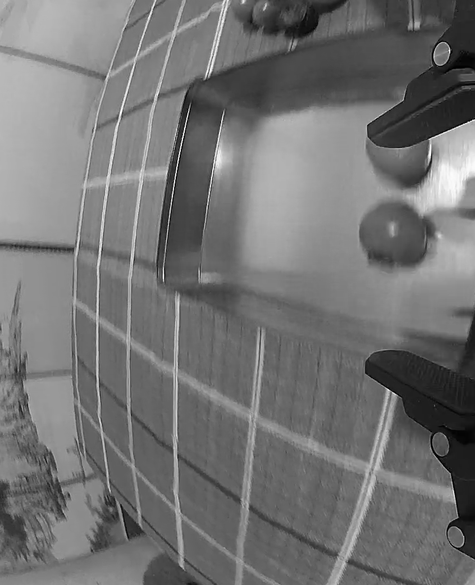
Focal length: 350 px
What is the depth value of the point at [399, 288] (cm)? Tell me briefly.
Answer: Its depth is about 18.8 centimetres.
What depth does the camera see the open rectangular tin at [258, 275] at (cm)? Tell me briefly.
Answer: Close to 26.5 centimetres.
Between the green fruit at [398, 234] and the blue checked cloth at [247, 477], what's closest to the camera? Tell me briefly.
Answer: The green fruit is closer.
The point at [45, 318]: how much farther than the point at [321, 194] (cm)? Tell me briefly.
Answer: The point at [45, 318] is farther by 71.1 centimetres.
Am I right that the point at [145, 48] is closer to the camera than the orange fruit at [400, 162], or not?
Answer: No.
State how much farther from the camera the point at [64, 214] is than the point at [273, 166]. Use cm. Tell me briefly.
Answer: Depth difference is 58.2 centimetres.
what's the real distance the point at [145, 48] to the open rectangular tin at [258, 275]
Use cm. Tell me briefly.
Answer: It comes to 42.5 centimetres.
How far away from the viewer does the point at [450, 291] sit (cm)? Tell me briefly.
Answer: Looks like 16.6 centimetres.
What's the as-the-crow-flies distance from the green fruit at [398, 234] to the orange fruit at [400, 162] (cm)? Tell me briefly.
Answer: My estimate is 3.9 centimetres.
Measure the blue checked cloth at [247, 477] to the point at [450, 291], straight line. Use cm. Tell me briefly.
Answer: Approximately 23.7 centimetres.
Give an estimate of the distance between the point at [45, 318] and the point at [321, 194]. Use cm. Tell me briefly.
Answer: approx 97.1 centimetres
